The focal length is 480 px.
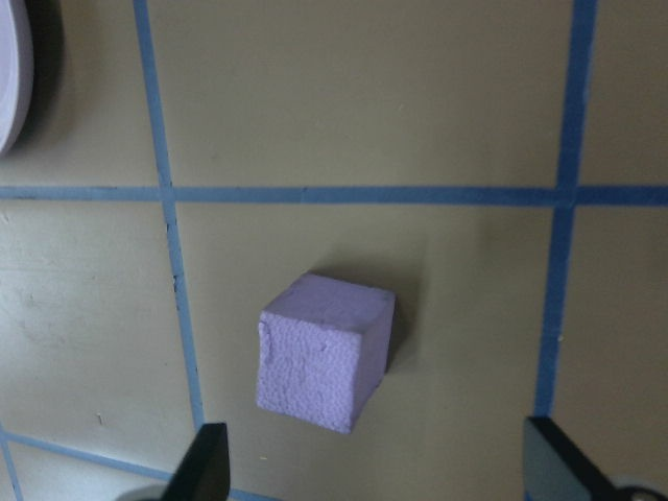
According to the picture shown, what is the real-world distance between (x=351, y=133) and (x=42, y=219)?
25.0 centimetres

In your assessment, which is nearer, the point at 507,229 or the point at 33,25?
the point at 507,229

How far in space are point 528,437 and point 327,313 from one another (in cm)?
12.1

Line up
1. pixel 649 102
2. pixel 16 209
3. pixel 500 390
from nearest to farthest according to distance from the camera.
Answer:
pixel 649 102 → pixel 500 390 → pixel 16 209

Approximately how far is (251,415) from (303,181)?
17.8 centimetres

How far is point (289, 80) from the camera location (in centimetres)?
26.7

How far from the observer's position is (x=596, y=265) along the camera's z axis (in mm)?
243

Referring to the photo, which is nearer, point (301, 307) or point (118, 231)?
point (301, 307)

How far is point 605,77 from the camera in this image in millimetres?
218

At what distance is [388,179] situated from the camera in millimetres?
265

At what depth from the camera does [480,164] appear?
0.25m

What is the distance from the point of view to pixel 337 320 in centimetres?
23.5

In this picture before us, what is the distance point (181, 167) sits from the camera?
30.6 centimetres

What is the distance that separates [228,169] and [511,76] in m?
0.17

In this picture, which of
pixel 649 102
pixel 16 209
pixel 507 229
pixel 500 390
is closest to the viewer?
pixel 649 102

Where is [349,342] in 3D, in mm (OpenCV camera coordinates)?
(5, 43, 223)

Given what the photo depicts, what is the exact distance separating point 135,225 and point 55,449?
25.4cm

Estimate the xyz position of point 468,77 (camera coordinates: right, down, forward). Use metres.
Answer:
(0.064, -0.085, 0.237)

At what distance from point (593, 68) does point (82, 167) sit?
31.4 centimetres

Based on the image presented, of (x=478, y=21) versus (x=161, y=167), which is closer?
(x=478, y=21)

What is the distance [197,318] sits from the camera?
338mm

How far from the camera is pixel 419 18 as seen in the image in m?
0.24

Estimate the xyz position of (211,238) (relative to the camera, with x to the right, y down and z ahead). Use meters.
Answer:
(-0.083, -0.007, 0.314)
